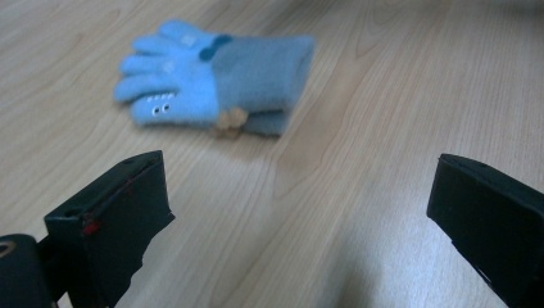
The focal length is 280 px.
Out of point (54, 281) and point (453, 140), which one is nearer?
point (54, 281)

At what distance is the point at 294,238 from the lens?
5.40 inches

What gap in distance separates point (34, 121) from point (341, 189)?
0.207 meters

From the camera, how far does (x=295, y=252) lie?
13.3 cm

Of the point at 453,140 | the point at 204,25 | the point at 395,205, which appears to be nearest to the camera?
the point at 395,205

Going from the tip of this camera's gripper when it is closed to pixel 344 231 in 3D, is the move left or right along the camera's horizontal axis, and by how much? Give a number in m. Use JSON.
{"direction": "right", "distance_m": 0.026}

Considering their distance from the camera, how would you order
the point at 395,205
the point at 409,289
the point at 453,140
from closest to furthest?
the point at 409,289
the point at 395,205
the point at 453,140

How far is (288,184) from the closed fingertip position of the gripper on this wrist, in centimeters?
4.1

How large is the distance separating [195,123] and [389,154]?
11.5cm

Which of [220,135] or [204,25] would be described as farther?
[204,25]

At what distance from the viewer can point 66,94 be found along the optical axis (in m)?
0.200

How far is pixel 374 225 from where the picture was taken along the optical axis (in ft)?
0.455

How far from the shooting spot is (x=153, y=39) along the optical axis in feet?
0.644

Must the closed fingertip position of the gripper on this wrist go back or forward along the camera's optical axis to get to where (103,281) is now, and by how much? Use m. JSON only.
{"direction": "back", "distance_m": 0.060}

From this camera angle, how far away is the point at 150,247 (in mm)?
138

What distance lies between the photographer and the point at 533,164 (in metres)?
0.153

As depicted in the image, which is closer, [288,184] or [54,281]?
[54,281]

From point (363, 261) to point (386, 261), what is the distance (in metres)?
0.011

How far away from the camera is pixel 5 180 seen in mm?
163

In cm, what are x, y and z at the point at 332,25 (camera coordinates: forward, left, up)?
(23.1, -5.1, 10.8)

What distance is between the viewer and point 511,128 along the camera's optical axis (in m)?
0.167

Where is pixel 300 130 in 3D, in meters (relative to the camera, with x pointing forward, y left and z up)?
(0.173, -0.018, 0.015)

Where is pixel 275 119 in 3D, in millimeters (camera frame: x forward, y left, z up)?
(156, -2, 19)

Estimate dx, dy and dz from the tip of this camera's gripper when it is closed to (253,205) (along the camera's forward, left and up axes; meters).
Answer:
(0.034, 0.019, -0.020)

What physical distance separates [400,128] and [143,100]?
0.160 metres

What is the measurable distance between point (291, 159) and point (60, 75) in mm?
192
